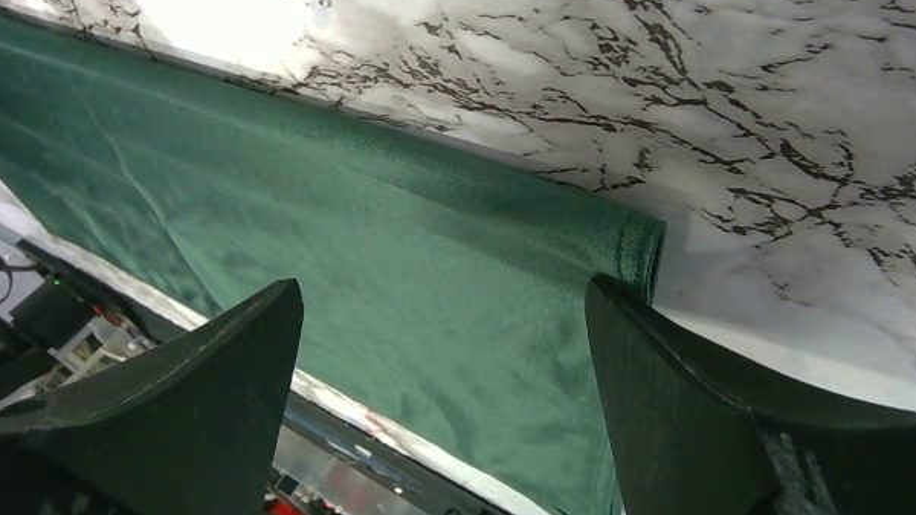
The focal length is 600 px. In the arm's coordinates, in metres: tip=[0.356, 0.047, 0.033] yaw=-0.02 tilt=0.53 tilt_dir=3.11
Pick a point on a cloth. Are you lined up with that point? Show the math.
Cloth: pixel (443, 265)
Going straight down, the gripper lands at: (477, 244)
Error right in the picture ≈ -0.012 m
Error up in the picture ≈ -0.019 m
Picture right, in the arm's axes = (cos(yaw), sin(yaw)) = (cos(-0.02), sin(-0.02)) = (1.000, -0.020)
Picture up, in the arm's axes = (-sin(yaw), cos(yaw)) = (0.020, 1.000)
Move = error right * picture right + error up * picture up = -0.012 * (1.000, -0.020) + (-0.019) * (0.020, 1.000) = (-0.012, -0.019) m
Target = tip + move = (0.356, 0.047) + (-0.012, -0.019) = (0.344, 0.028) m
Length of the move = sqrt((-0.012)^2 + (-0.019)^2) = 0.022 m
Lined up (within 0.02 m)? 0.022 >= 0.02, so no
